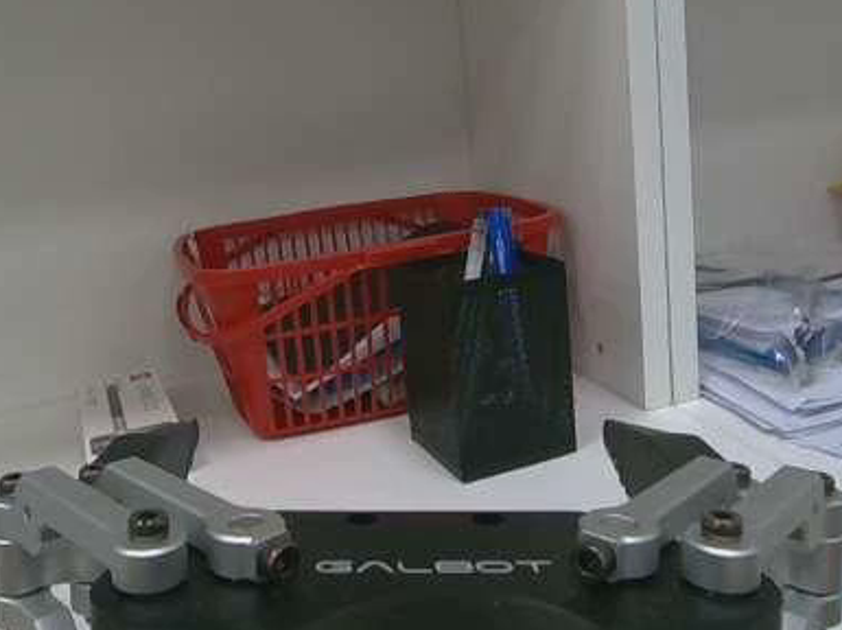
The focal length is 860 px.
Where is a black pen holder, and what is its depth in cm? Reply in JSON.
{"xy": [486, 344], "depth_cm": 44.9}
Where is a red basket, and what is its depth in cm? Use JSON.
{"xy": [287, 298], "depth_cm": 50.0}
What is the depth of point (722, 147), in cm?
78.8
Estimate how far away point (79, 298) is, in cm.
64.2
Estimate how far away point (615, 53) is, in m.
0.490
